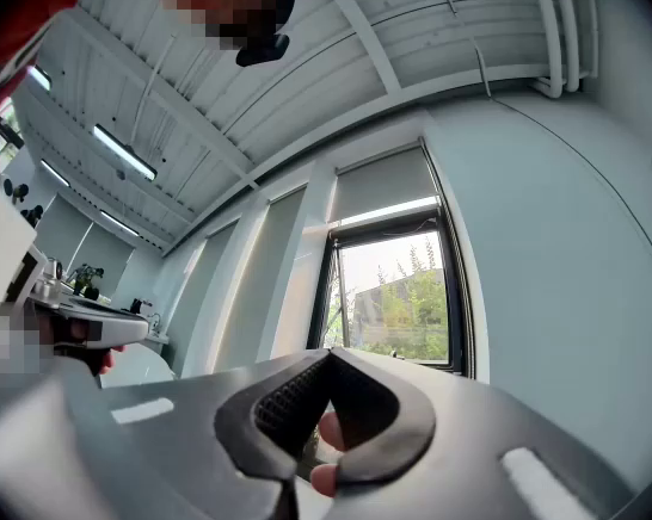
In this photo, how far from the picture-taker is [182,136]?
1619 mm

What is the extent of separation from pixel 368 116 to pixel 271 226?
1326mm

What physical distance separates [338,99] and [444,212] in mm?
1295

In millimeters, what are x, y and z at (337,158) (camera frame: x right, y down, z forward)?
(95, -870, 1423)

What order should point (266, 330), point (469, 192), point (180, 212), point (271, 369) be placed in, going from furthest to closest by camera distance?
1. point (180, 212)
2. point (266, 330)
3. point (469, 192)
4. point (271, 369)

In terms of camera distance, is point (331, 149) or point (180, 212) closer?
point (331, 149)

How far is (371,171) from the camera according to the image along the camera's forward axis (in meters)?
1.306

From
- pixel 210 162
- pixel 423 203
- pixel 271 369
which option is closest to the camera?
pixel 271 369

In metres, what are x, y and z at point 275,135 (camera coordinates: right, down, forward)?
(-0.523, -1.281, 1.615)

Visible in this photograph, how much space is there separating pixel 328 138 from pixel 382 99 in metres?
0.606

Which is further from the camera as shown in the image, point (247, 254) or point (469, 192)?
point (247, 254)

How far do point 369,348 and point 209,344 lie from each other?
3.969 feet

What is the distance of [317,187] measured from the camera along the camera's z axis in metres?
1.202

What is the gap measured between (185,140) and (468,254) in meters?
2.900

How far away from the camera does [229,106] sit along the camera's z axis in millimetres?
1353

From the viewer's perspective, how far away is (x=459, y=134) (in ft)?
2.387

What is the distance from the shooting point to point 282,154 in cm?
159.9

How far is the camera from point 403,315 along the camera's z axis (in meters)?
1.002

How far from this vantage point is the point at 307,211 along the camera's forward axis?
107.3 cm

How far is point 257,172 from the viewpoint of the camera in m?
1.819

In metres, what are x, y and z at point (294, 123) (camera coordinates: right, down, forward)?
(-0.306, -1.310, 1.486)

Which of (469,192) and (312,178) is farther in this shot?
(312,178)

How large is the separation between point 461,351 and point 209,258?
114.74 inches
